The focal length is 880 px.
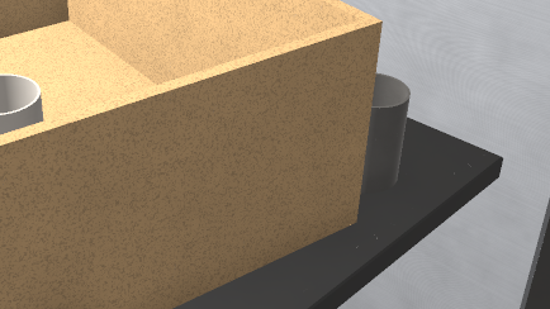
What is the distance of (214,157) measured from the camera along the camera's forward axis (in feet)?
2.375

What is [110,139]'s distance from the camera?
64.3 centimetres

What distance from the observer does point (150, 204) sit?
0.700m

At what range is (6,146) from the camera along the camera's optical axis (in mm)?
586

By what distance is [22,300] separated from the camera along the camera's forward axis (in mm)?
659

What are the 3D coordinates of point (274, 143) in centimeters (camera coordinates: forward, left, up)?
(76.4, 0.1, 0.9)

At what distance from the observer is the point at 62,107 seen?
3.460ft

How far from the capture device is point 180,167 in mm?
704

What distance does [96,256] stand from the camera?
68.9 cm

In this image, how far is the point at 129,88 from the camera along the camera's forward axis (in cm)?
110.3
